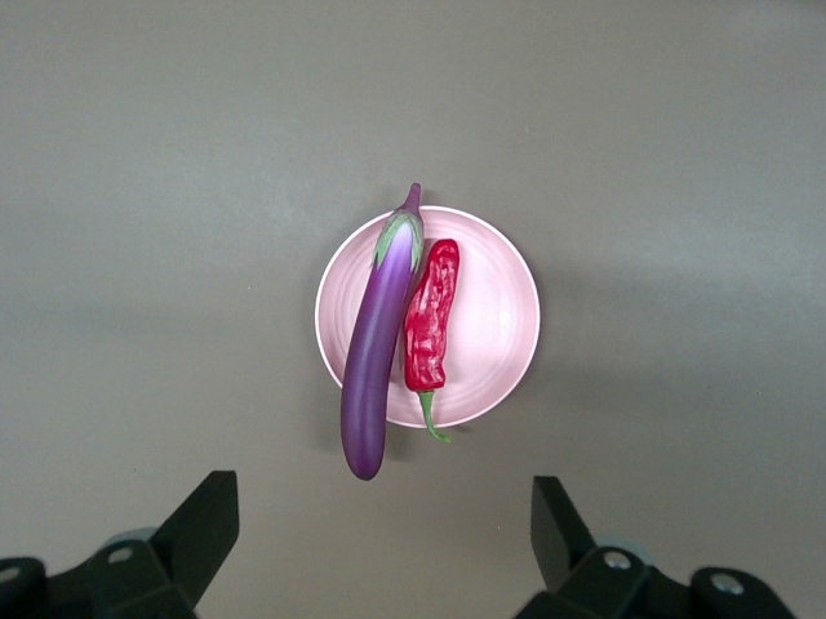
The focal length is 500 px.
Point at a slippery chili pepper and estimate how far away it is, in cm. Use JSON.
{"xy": [426, 321], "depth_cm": 42.3}
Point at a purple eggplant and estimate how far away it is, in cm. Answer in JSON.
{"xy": [396, 257], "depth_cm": 40.4}
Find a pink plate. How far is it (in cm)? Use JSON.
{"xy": [494, 315], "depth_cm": 46.0}
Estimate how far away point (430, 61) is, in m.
0.44
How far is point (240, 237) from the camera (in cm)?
46.5
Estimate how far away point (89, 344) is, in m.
0.48
